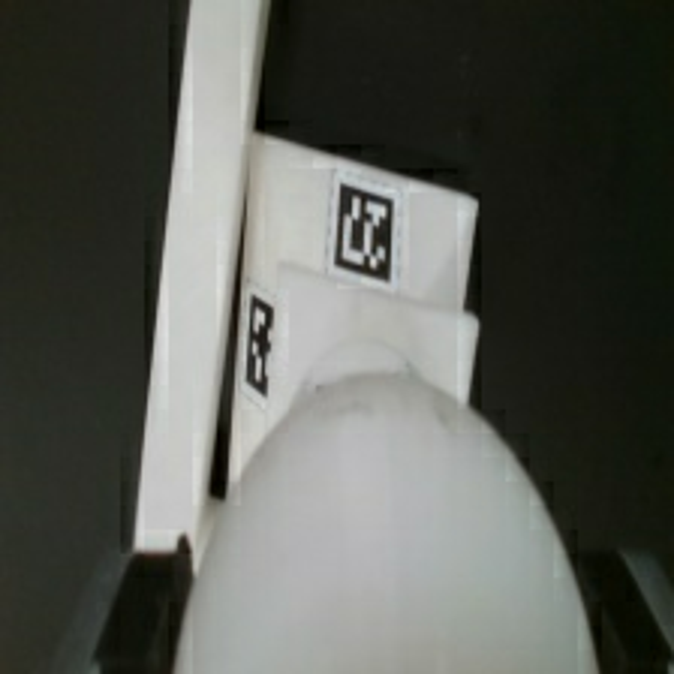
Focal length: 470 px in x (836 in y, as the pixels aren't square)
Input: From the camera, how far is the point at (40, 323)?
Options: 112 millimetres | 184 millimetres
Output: 184 millimetres
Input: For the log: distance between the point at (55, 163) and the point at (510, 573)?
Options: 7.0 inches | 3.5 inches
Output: 7.0 inches
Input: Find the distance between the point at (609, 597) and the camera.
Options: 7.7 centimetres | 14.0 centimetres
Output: 7.7 centimetres
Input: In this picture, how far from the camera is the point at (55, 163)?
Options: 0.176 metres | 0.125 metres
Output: 0.176 metres
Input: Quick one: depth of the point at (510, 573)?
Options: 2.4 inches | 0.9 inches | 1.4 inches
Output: 2.4 inches
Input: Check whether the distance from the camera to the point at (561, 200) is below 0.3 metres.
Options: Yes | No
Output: Yes
